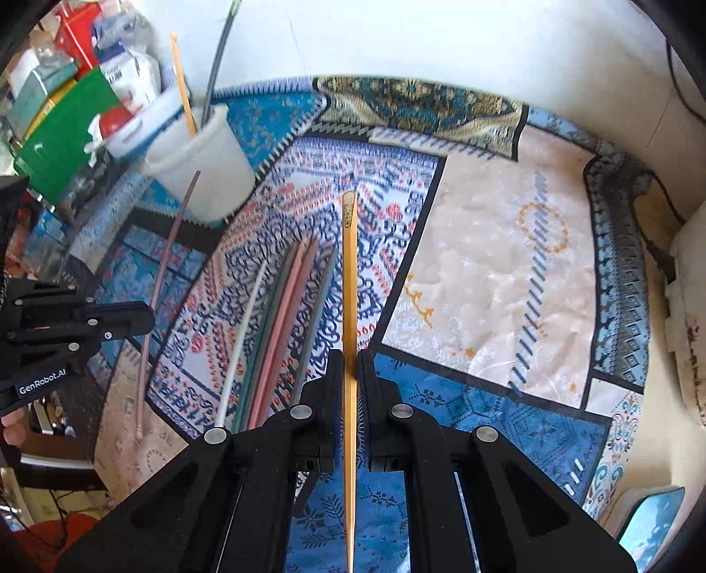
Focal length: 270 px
Q: If I drew a straight line from the surface at (152,386) to the surface at (315,136), how long would it be?
[a] 10.5cm [b] 18.3cm [c] 32.0cm
A: c
Q: How far into the scene is the surface at (473,77), counting from the camera?
[a] 20.0cm [b] 11.9cm
A: a
Q: Estimate the distance from the camera to the surface at (315,136).
[a] 13.4cm [b] 28.4cm [c] 19.5cm
A: b
Q: how far away is the surface at (470,359) from the surface at (295,234)
[a] 8.0cm [b] 16.9cm [c] 36.0cm [d] 76.6cm
A: b
Q: which is deeper the surface at (317,258) or the surface at (403,510)
[a] the surface at (317,258) [b] the surface at (403,510)
A: a
Q: What's the distance from my viewpoint to the surface at (470,359)?
[a] 16.5cm [b] 11.0cm [c] 24.7cm [d] 7.4cm
A: a
Q: What's the camera depth reading for the surface at (295,234)?
[a] 6.6cm [b] 22.8cm [c] 9.9cm [d] 15.0cm
A: b
Q: i need the depth for the surface at (152,386)
[a] 43.5cm [b] 19.7cm [c] 64.8cm [d] 29.3cm
A: b
